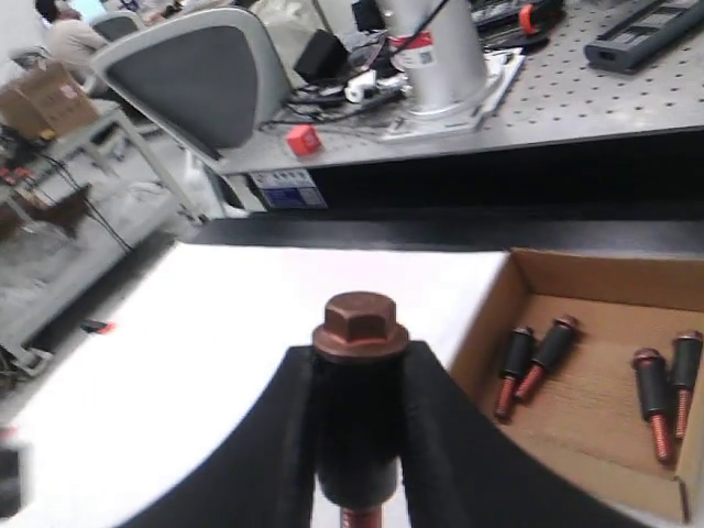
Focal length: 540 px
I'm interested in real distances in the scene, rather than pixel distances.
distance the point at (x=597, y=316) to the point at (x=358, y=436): 37 cm
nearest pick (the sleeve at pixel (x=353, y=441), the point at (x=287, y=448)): The point at (x=287, y=448)
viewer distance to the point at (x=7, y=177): 209 cm
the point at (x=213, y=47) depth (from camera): 110 cm
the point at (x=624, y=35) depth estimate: 56 cm
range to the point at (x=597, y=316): 42 cm
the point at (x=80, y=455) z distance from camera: 54 cm
